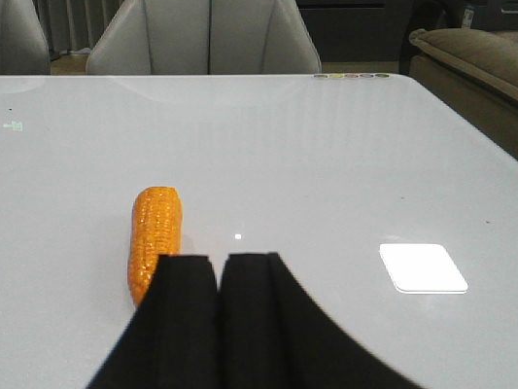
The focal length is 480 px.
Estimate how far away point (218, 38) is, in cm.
103.8
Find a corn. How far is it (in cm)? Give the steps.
Location: (154, 237)
Opposite edges: (130, 244), (179, 248)
Apparent size = sqrt((179 - 130)^2 + (248 - 244)^2) = 49 px
True size ≈ 3.8 cm
Depth = focal length * true size / apparent size = 480 * 3.8 / 49 = 37.2 cm
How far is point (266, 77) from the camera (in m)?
0.890
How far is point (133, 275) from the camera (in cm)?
34.3
